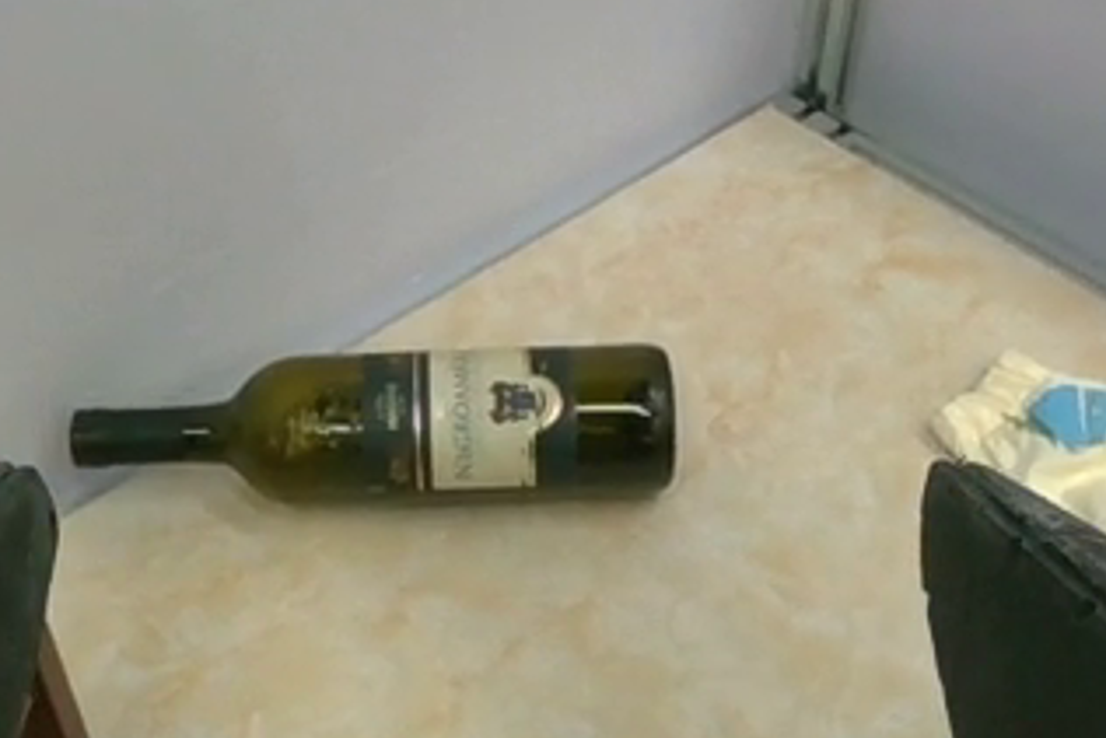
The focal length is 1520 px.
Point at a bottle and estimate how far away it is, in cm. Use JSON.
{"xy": [481, 421], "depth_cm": 71.7}
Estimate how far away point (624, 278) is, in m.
0.890
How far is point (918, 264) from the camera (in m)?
0.892
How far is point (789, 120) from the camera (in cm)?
100.3
